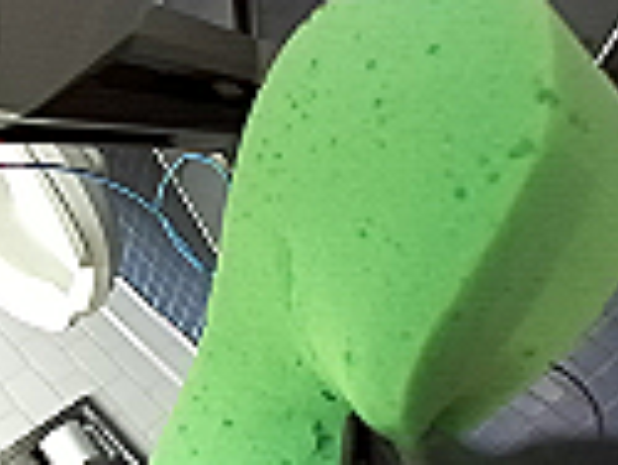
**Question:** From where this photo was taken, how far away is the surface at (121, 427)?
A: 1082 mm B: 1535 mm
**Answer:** A: 1082 mm

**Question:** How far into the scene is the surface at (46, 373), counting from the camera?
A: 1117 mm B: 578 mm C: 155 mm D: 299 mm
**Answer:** A: 1117 mm

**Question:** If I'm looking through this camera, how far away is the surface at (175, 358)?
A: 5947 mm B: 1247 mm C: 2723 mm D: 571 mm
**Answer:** B: 1247 mm

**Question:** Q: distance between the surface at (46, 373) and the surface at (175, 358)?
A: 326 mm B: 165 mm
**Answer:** A: 326 mm

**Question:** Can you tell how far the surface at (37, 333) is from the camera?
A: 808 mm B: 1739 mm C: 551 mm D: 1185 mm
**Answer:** D: 1185 mm

